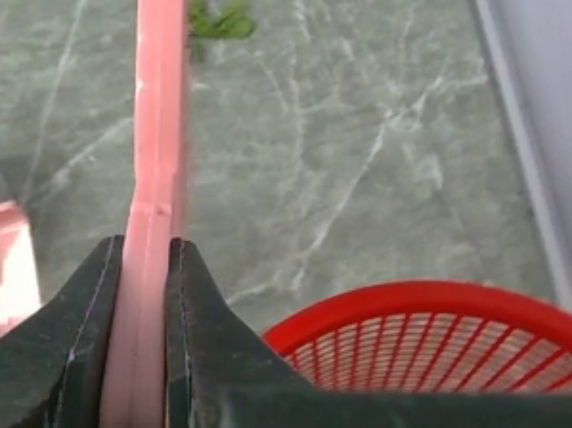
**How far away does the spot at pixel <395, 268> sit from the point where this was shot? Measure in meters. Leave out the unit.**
0.597

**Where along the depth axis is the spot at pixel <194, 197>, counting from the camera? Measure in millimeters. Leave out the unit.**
617

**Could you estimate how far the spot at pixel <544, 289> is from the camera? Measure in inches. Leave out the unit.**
23.3

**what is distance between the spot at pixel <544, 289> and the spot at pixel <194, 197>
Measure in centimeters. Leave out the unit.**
27.4

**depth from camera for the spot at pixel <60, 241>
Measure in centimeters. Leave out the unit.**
60.3

